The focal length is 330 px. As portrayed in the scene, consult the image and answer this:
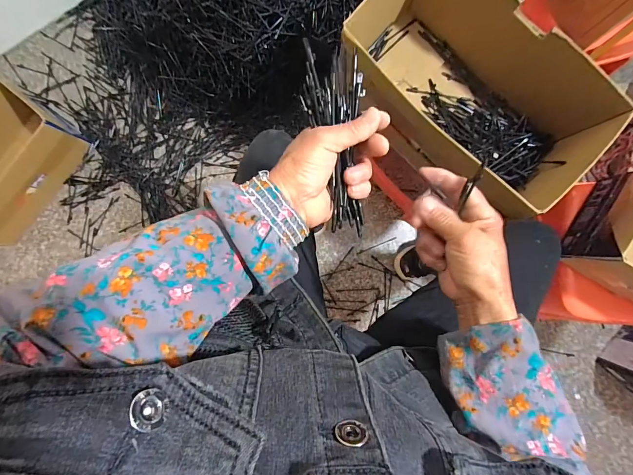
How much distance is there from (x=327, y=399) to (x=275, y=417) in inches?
1.30

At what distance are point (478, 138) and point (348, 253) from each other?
45.2 cm

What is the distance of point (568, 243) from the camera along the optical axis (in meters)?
0.57

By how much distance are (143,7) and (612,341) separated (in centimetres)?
145.5

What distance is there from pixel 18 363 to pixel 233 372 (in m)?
0.12

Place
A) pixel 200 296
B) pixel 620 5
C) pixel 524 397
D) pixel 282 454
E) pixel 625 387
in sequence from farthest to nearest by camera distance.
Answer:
pixel 625 387
pixel 620 5
pixel 524 397
pixel 200 296
pixel 282 454

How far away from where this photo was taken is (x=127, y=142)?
3.030ft

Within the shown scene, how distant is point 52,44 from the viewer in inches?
37.21

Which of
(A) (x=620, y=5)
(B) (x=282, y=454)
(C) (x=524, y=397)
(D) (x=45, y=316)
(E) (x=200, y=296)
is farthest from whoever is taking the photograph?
(A) (x=620, y=5)

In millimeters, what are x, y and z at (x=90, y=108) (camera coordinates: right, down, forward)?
(-631, -362, 934)

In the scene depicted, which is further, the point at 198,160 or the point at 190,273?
the point at 198,160

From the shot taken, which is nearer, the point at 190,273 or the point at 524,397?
the point at 190,273

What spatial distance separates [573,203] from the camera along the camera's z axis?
0.61m

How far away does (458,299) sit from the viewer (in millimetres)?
317

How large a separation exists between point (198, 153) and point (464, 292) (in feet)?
2.68

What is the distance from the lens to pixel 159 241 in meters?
0.25

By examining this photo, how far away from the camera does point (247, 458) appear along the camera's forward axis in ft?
0.46

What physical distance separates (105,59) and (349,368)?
1.11m

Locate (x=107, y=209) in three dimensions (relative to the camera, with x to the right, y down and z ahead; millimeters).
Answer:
(-576, -77, 918)

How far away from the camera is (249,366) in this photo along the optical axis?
0.20 meters

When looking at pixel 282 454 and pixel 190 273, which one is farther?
pixel 190 273

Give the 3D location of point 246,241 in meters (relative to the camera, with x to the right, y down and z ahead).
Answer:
(-0.052, 0.003, 0.248)

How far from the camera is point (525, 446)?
0.27 metres
